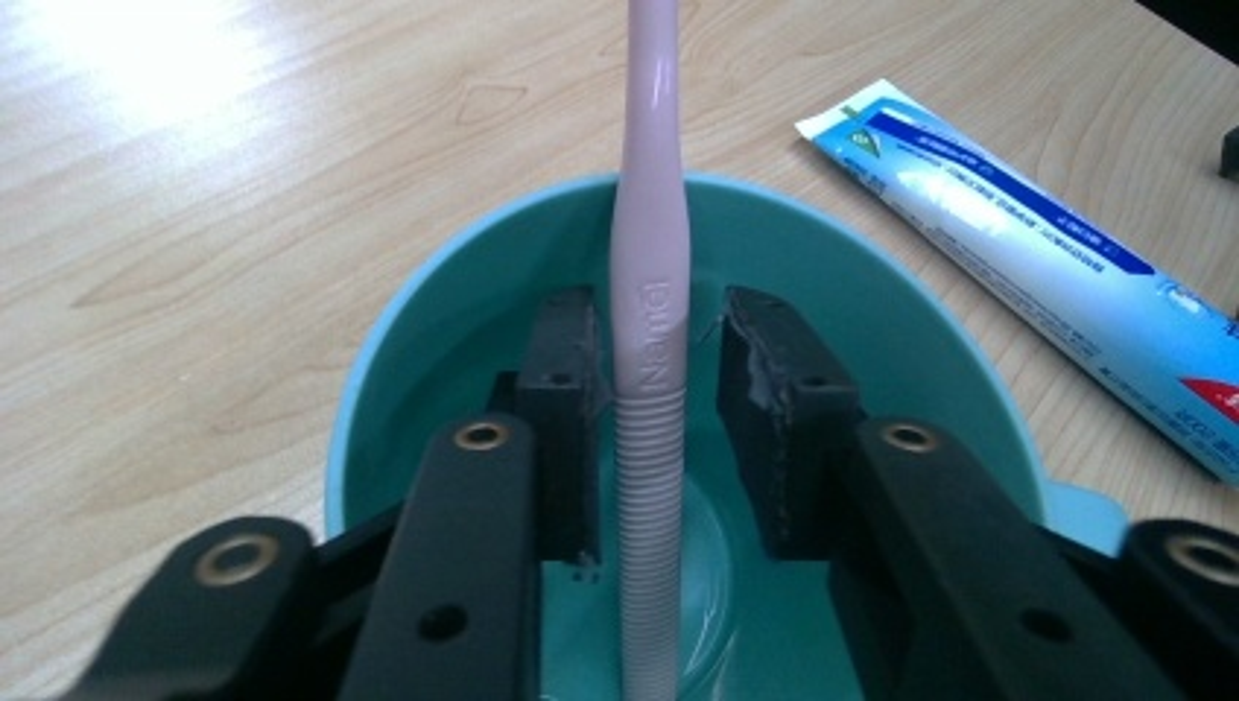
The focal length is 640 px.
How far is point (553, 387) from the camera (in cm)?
7.5
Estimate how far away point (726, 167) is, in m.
0.23
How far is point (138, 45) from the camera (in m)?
0.21
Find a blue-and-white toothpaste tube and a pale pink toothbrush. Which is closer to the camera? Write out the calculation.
Blue-and-white toothpaste tube: at (1027, 246), depth ~ 20.8 cm
Pale pink toothbrush: at (653, 293), depth ~ 9.2 cm
Depths: 9.2 < 20.8
Closer: pale pink toothbrush
